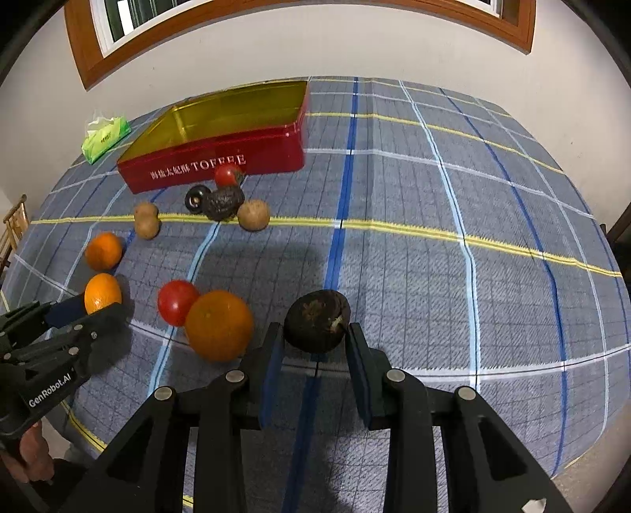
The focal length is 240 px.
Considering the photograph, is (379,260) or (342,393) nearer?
(342,393)

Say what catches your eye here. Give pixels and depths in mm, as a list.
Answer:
- dark wrinkled fruit (318, 321): 115 mm

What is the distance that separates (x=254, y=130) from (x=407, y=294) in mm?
186

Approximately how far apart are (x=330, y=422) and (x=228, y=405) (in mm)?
79

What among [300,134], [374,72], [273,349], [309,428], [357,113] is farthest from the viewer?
[374,72]

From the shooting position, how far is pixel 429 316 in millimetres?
145

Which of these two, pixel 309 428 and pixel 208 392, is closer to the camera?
pixel 208 392

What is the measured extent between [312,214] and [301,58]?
0.608 m

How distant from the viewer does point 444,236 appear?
0.580ft

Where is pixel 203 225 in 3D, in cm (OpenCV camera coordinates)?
(-9.8, -3.7, 19.9)

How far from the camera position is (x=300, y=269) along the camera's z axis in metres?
0.169

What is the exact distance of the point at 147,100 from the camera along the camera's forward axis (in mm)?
547

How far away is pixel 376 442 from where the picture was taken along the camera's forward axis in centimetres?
10.8

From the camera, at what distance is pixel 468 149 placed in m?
0.252

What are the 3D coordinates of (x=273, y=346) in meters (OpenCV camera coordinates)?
(-0.017, 0.032, 0.096)

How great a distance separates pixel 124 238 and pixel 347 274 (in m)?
0.233

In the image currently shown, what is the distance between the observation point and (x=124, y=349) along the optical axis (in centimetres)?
14.1

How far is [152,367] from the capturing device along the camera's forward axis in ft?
0.441
